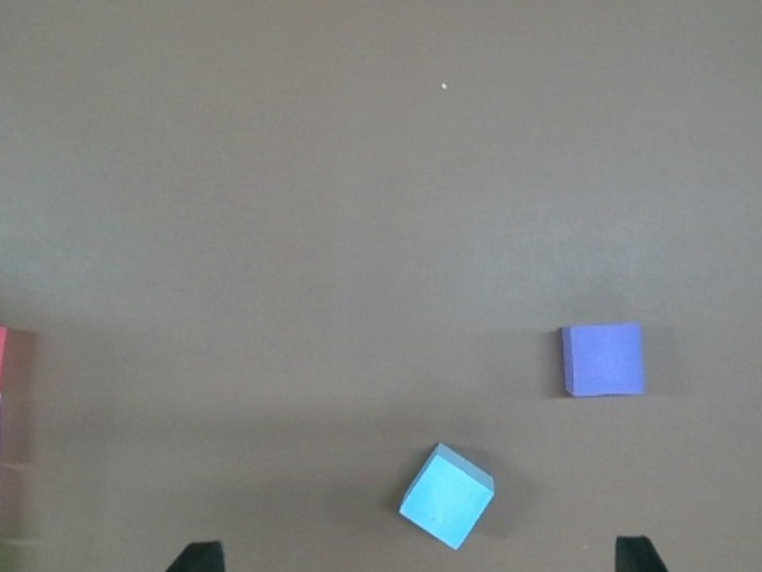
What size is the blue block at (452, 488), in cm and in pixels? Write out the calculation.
True size ≈ 6.6 cm
Edge pixels: (426, 529), (470, 463)
Size in pixels = √((470 - 426)² + (529 - 463)²) = 79 px
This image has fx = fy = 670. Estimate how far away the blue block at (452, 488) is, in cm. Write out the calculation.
Depth = focal length · true size / size in pixels = 670 · 6.6 / 79 = 56.0 cm
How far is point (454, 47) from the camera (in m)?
0.629
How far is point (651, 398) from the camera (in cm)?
62.0
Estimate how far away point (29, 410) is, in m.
0.626
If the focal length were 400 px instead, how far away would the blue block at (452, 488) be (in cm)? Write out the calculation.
Depth = focal length · true size / size in pixels = 400 · 6.6 / 79 = 33.4 cm
